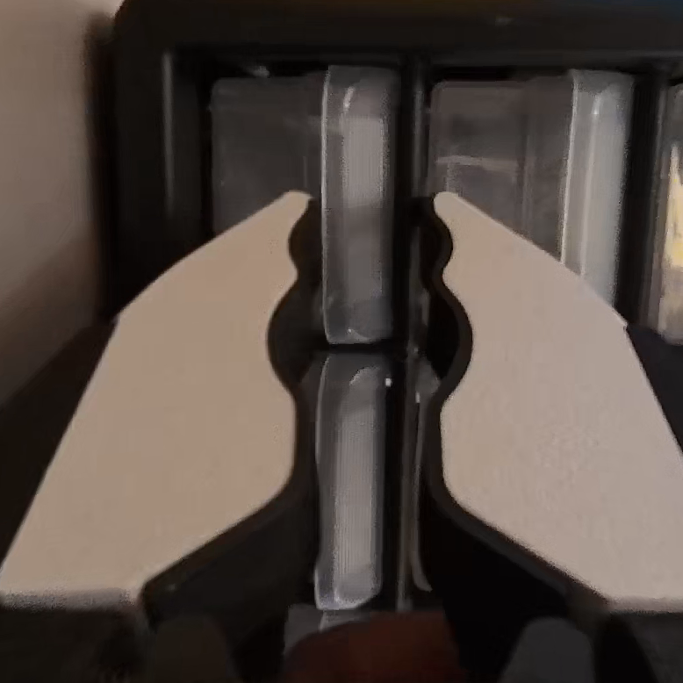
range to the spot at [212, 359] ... 0.090 m
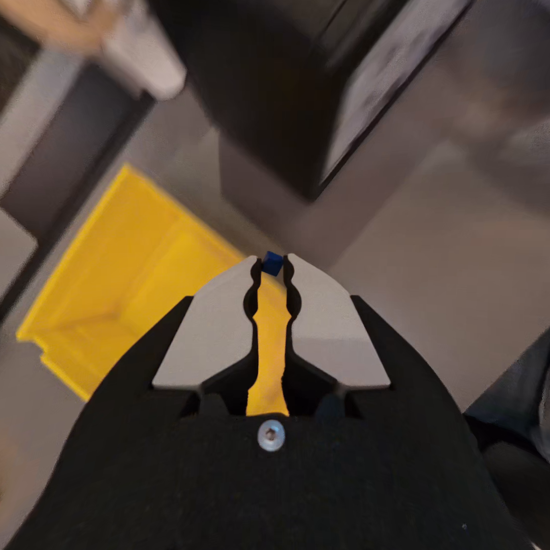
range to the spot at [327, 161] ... 0.190 m
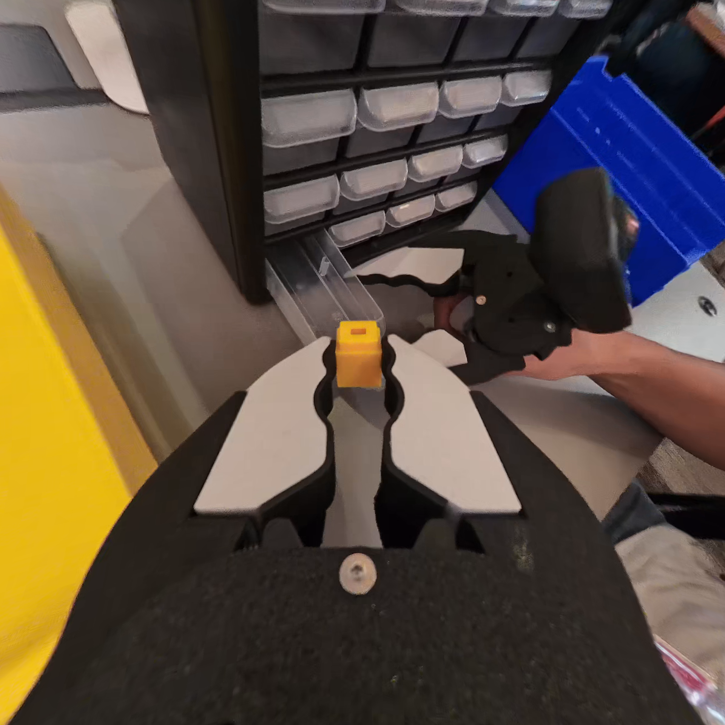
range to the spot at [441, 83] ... 0.180 m
